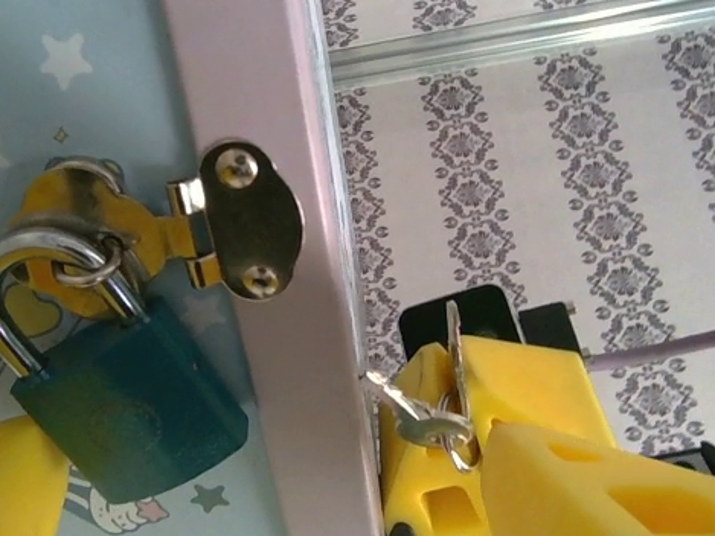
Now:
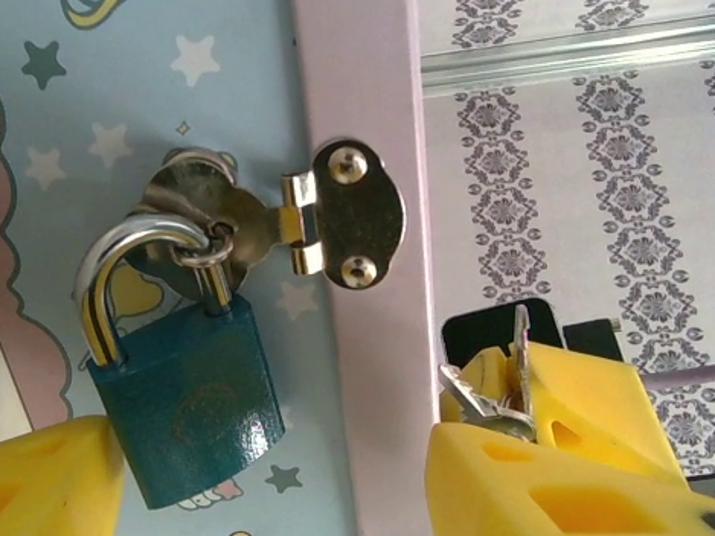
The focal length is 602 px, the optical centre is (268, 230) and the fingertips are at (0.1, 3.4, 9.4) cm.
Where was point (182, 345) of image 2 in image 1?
[100, 353]
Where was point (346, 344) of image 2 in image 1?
[260, 356]
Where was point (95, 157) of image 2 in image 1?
out of view
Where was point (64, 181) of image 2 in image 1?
out of view
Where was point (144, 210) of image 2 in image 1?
[27, 224]
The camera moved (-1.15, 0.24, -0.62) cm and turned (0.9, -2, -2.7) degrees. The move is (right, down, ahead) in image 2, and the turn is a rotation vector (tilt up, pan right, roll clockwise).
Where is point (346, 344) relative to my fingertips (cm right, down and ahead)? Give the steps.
Match in image 1: (260, 356)
Lens distortion: small
With the camera's turn undone = (260, 356) rotated by (-0.9, 2, 2.7) degrees = (275, 366)
Parallax in x = 275 - 346 = -71 px
Pixels from centre = 275 - 268 = 7 px
Depth = (focal length * move right - pixels from centre * move ahead) / parallax = (602 * (-1.15) - 7 * (-0.62)) / (-71) = (-692.3 - (-4.34)) / (-71) = -687.96 / (-71) = 9.7 cm
Right of the camera = (x - centre x) * depth / focal length = (346 - 268) * 9.7 / 602 = 1.3 cm
Down from the camera = (y - centre y) * depth / focal length = (344 - 230) * 9.7 / 602 = 1.8 cm
Offset = (right, down, depth) - fingertips = (1.3, 1.8, 9.7) - (0.1, 3.4, 9.4) = (1.2, -1.6, 0.3) cm
Between the fingers? maybe
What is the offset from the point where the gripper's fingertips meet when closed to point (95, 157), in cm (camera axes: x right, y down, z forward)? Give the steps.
Match in image 1: out of view, so can't triangulate
Estimated depth ≈ 8.8 cm
Right of the camera = (x - centre x) * depth / focal length = (95 - 268) * 8.8 / 602 = -2.5 cm
Down from the camera = (y - centre y) * depth / focal length = (157 - 230) * 8.8 / 602 = -1.1 cm
Offset = (right, down, depth) - fingertips = (-2.5, -1.1, 8.8) - (0.1, 3.4, 9.4) = (-2.6, -4.5, -0.6) cm
Between the fingers? no
